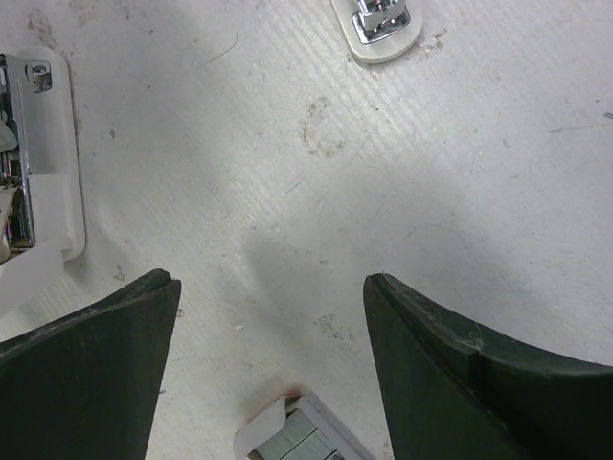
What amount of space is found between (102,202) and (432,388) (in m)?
0.180

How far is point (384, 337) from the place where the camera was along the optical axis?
12.7 centimetres

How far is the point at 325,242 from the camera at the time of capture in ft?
0.612

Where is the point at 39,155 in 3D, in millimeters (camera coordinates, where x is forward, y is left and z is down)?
(184, 124, -35)

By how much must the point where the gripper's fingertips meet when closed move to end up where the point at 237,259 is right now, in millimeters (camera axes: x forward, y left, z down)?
(46, 19, -4)

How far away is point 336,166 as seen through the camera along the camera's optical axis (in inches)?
7.15

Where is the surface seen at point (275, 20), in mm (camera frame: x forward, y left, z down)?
(178, 14, -91)

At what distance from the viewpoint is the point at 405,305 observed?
0.358 feet

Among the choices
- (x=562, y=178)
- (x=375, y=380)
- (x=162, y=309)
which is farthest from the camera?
(x=375, y=380)

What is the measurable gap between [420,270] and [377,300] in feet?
0.171

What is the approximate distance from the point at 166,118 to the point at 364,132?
0.093 metres

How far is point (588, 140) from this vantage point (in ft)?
0.537

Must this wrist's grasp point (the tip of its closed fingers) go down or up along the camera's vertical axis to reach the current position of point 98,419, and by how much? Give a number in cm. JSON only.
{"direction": "down", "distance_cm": 2.1}

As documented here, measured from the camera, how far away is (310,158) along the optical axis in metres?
0.183

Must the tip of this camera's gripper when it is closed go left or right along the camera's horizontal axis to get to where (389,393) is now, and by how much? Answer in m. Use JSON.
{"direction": "right", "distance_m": 0.038}

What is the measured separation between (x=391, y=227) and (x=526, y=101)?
0.232 ft

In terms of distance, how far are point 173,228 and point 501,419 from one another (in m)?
0.167

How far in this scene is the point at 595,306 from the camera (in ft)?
0.559

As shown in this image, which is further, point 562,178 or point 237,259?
point 237,259

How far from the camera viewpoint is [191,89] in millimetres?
189

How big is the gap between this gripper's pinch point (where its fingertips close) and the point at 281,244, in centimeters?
4.3

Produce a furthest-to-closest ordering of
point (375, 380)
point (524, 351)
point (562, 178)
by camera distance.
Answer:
point (375, 380)
point (562, 178)
point (524, 351)

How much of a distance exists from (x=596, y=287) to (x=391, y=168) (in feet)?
0.302

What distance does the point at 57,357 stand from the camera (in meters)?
0.070

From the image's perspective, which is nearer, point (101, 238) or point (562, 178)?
point (562, 178)

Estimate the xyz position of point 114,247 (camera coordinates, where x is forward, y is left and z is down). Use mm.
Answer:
(206, 98, 9)
